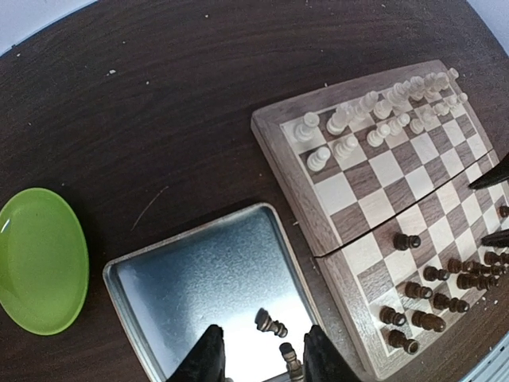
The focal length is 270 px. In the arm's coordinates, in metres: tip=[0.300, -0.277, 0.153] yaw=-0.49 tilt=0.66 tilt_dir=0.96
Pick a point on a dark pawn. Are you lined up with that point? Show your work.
Dark pawn: at (398, 340)
Going straight down, the gripper lands at: (248, 293)
Error right in the picture ≈ 0.133 m
Error up in the picture ≈ -0.048 m
Picture right, in the arm's axes = (cos(yaw), sin(yaw)) = (cos(-0.49), sin(-0.49)) = (0.882, -0.471)
Picture up, in the arm's axes = (-sin(yaw), cos(yaw)) = (0.471, 0.882)
Move = error right × picture right + error up × picture up = 0.133 × (0.882, -0.471) + (-0.048) × (0.471, 0.882) = (0.095, -0.105) m
Target = tip + move = (0.300, -0.277) + (0.095, -0.105) = (0.395, -0.382) m
Distance to move = √(0.095² + (-0.105)²) = 0.142 m
Lined up (within 0.02 m)? 0.142 ≥ 0.02, so no
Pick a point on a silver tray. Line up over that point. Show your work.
Silver tray: at (232, 267)
Going straight down, the gripper lands at: (248, 293)
Error right in the picture ≈ -0.015 m
Error up in the picture ≈ 0.024 m
Picture right, in the arm's axes = (cos(yaw), sin(yaw)) = (cos(-0.49), sin(-0.49)) = (0.882, -0.471)
Picture up, in the arm's axes = (-sin(yaw), cos(yaw)) = (0.471, 0.882)
Move = error right × picture right + error up × picture up = -0.015 × (0.882, -0.471) + 0.024 × (0.471, 0.882) = (-0.002, 0.028) m
Target = tip + move = (0.300, -0.277) + (-0.002, 0.028) = (0.298, -0.249) m
Distance to move = √((-0.002)² + 0.028²) = 0.028 m
Lined up to begin with (within 0.02 m)? 0.028 ≥ 0.02, so no
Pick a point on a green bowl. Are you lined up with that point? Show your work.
Green bowl: at (43, 246)
Going straight down, the gripper lands at: (248, 293)
Error right in the picture ≈ -0.218 m
Error up in the picture ≈ 0.029 m
Picture right, in the arm's axes = (cos(yaw), sin(yaw)) = (cos(-0.49), sin(-0.49)) = (0.882, -0.471)
Picture up, in the arm's axes = (-sin(yaw), cos(yaw)) = (0.471, 0.882)
Move = error right × picture right + error up × picture up = -0.218 × (0.882, -0.471) + 0.029 × (0.471, 0.882) = (-0.179, 0.128) m
Target = tip + move = (0.300, -0.277) + (-0.179, 0.128) = (0.121, -0.149) m
Distance to move = √((-0.179)² + 0.128²) = 0.220 m
Lined up (within 0.02 m)? 0.220 ≥ 0.02, so no
